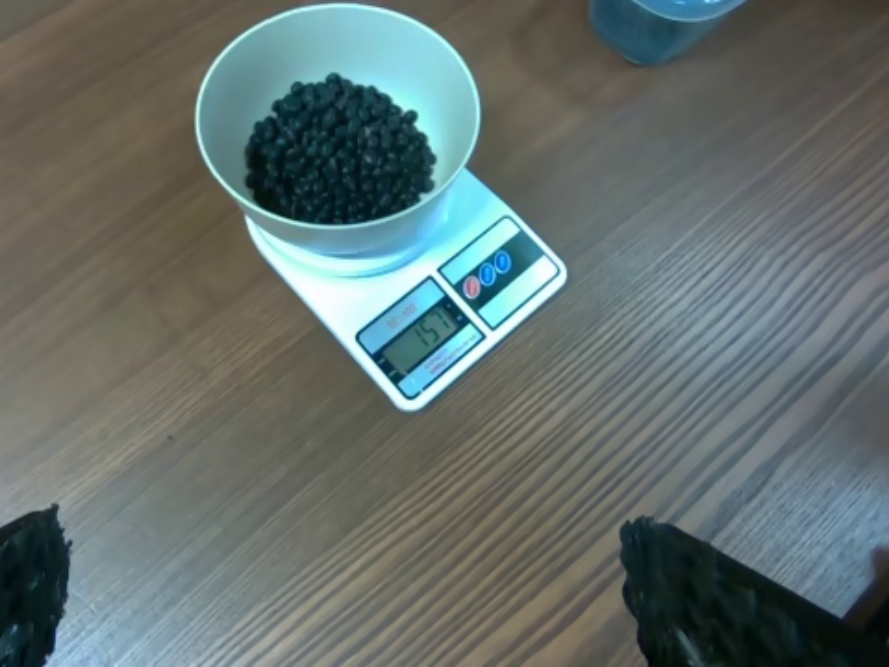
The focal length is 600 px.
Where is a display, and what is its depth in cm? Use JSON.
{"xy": [434, 327], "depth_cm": 39.1}
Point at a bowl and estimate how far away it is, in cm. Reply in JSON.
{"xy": [363, 43], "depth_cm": 39.5}
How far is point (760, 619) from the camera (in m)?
0.068
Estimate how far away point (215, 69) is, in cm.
36.3
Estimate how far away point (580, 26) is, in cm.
50.7
